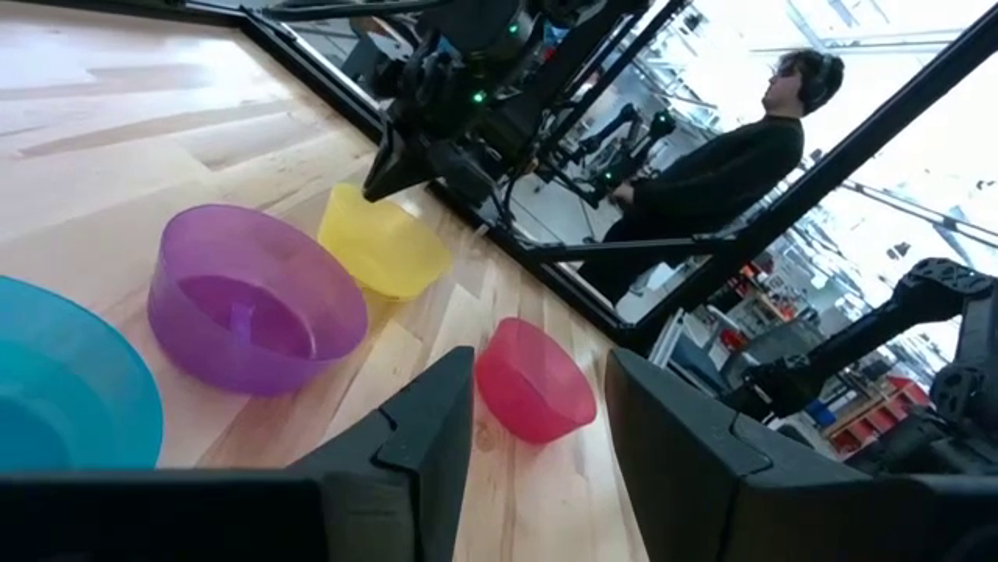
fingertip-to-blue bowl at (81, 406) lateral offset = Left 177 millimetres
the purple bowl at (258, 311) approach depth from the fingertips = 198 millimetres
gripper advance to level with the blue bowl at (81, 406) = 73 millimetres
the purple bowl at (258, 311) side relative to gripper (left/right) = Left
